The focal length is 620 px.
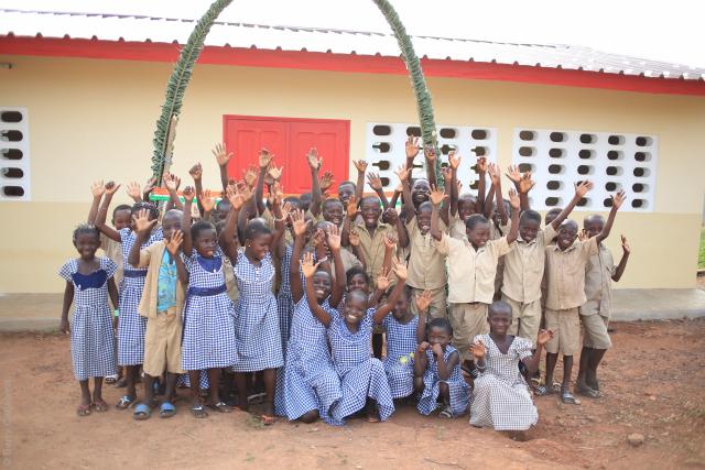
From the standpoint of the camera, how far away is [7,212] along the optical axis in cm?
657

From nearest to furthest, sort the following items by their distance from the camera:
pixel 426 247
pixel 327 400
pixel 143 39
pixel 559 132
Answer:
pixel 327 400, pixel 426 247, pixel 143 39, pixel 559 132

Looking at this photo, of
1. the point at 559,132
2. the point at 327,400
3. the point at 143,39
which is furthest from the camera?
the point at 559,132

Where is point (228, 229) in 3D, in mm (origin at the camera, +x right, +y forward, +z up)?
(-717, 3572, 32)

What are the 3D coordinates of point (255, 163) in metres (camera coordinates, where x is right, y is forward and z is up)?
(-1.07, 6.79, 0.79)

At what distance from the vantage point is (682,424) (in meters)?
3.73

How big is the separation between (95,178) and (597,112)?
5894 millimetres

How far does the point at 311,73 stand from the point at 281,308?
358 cm

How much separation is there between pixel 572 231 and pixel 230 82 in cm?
410

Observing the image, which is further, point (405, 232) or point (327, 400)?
point (405, 232)

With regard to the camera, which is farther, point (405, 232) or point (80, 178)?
point (80, 178)

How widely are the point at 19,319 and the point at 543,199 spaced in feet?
19.3

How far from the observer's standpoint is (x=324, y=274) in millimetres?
3691

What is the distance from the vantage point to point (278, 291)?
4.04 metres

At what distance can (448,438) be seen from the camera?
339cm

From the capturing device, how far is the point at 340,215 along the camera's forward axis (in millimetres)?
4211

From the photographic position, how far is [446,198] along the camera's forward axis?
14.3 ft

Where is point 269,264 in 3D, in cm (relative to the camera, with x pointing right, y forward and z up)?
(-50, 371, -18)

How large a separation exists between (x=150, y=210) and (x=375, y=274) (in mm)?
1575

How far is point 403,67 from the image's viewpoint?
6.54m

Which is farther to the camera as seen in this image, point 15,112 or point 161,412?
point 15,112

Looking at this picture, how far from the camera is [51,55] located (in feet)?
20.1

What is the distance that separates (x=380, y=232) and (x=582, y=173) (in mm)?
4362
